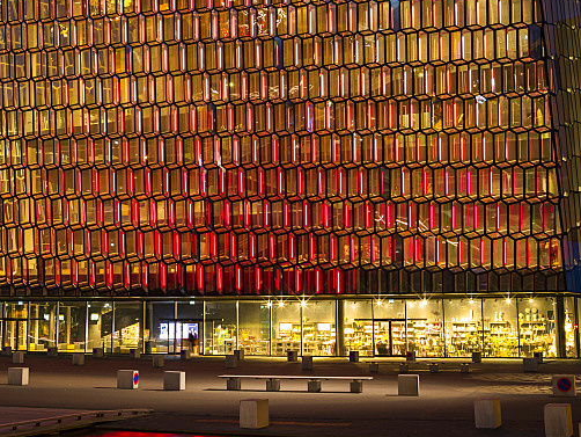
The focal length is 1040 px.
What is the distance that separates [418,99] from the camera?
204 feet

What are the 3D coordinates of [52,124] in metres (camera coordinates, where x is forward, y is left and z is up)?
(68.54, 15.94, 6.27)

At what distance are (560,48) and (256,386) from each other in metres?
36.3

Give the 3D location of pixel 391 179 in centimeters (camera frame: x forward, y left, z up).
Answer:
(6221, -594, 235)

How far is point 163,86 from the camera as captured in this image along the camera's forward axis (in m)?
66.4

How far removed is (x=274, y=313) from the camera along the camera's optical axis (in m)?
66.3

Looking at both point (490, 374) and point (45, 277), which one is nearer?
point (490, 374)

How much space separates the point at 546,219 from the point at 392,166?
9.11 m

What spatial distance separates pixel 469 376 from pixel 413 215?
19.5 meters

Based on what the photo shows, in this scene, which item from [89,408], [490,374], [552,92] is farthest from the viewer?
[552,92]

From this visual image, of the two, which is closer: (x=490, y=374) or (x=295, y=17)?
(x=490, y=374)

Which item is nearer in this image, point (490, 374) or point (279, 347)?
point (490, 374)

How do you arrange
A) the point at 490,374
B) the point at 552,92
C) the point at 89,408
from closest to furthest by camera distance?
the point at 89,408 → the point at 490,374 → the point at 552,92

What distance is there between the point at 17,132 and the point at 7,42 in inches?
247

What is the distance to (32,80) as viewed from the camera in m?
68.8

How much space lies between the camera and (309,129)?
6355cm

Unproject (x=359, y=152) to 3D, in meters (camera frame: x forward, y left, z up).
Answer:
(62.82, -4.10, 3.97)

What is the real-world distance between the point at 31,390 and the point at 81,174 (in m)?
37.1

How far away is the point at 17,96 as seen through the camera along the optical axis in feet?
227

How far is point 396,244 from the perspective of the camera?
62102 mm

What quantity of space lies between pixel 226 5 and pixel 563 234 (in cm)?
2460

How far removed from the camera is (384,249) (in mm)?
62311

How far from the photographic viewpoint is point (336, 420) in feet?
75.9
